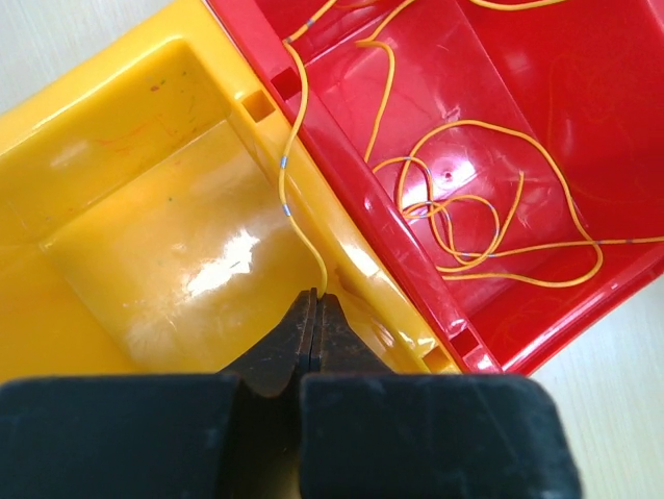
[request] Please compute the straight-line distance between point [16, 158] and the yellow bin at [125, 238].
Options: 14.1 centimetres | 7.5 centimetres | 26.5 centimetres
[reply] 7.5 centimetres
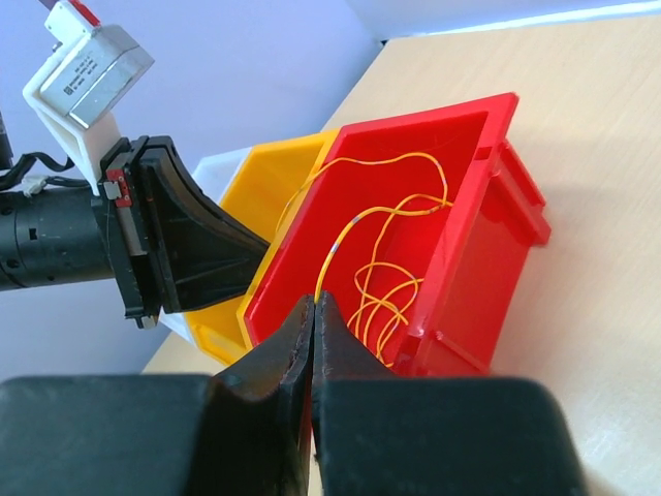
[request] Please compute the straight-line distance between the coil at [387, 284] and point [612, 103].
Options: 34.6 centimetres | 17.2 centimetres
[reply] 17.2 centimetres
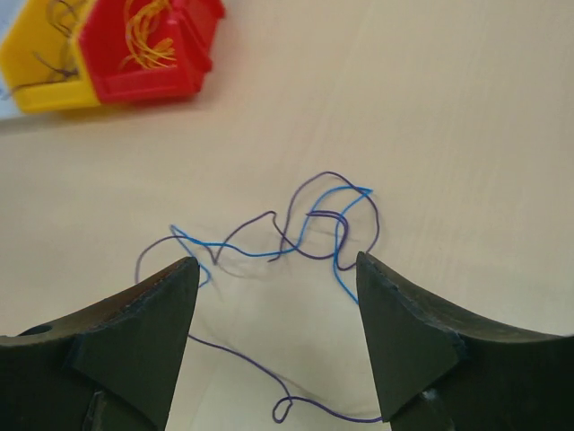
[request] Please compute the straight-line distance between point [413, 95] and point [204, 352].
Options: 109.0 centimetres | 55.9 centimetres | 28.7 centimetres | 212.5 centimetres
[reply] 28.7 centimetres
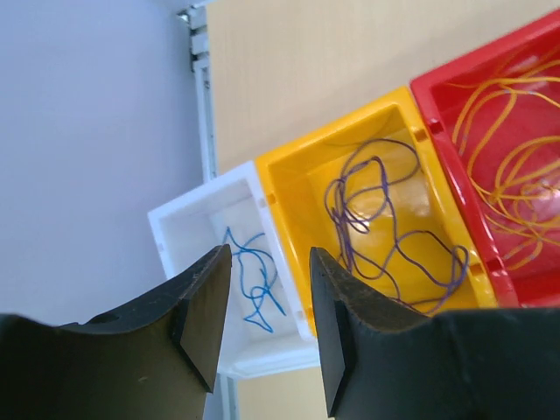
[request] Please compute the straight-line distance between the red bin at [430, 97] and the white bin at [199, 199].
Options: 19.2 centimetres | 36.0 centimetres | 10.2 centimetres | 67.6 centimetres
[reply] 19.2 centimetres
